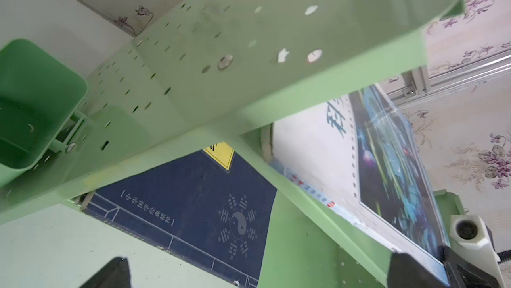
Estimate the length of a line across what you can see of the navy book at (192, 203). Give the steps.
Real size ≈ 8.5 cm
Edges: (170, 251), (213, 159)
Size in pixels = √((213 − 170)² + (251 − 159)²) = 102 px
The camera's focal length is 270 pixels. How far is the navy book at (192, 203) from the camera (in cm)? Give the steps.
Depth = focal length × real size ÷ size in pixels = 270 × 8.5 ÷ 102 = 22.5 cm
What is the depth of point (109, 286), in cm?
8.2
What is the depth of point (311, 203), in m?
0.15
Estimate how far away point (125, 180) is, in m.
0.19
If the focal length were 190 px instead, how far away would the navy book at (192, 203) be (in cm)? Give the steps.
Depth = focal length × real size ÷ size in pixels = 190 × 8.5 ÷ 102 = 15.8 cm
